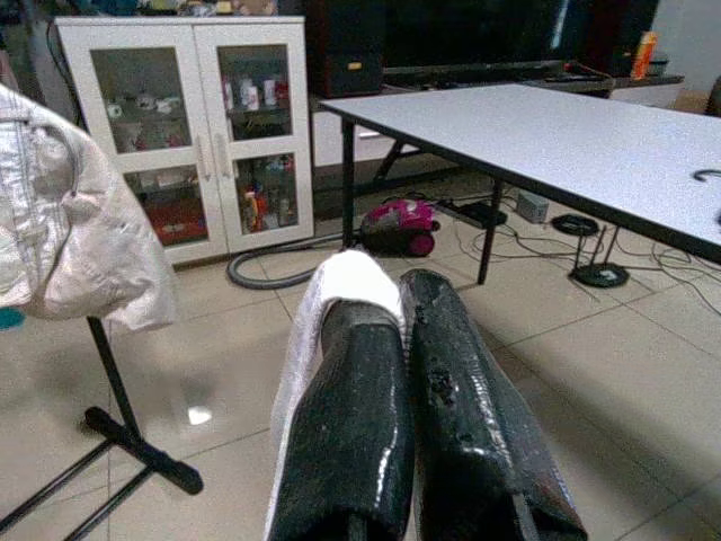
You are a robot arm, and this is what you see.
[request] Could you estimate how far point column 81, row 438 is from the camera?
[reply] 101.6 centimetres
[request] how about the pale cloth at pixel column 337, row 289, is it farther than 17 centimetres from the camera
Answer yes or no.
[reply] no
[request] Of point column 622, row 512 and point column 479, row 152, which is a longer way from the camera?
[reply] point column 622, row 512
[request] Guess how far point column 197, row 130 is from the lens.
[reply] 142.2 centimetres
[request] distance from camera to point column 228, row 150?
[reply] 148.7 centimetres
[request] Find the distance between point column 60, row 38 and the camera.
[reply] 119.2 centimetres
